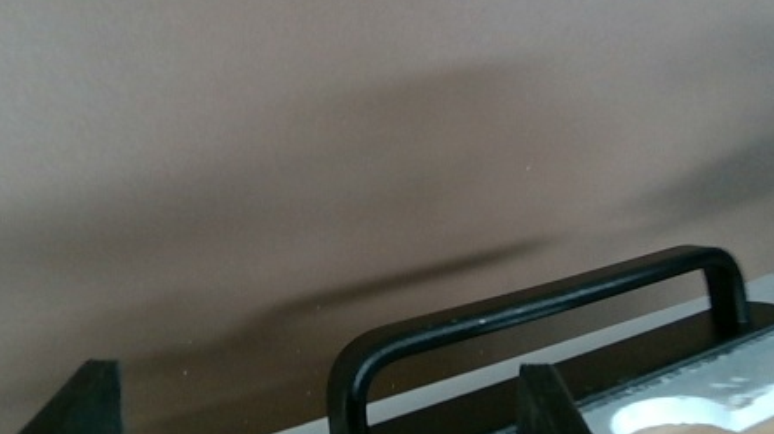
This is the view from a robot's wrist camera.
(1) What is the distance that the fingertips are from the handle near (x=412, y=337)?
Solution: 6 cm
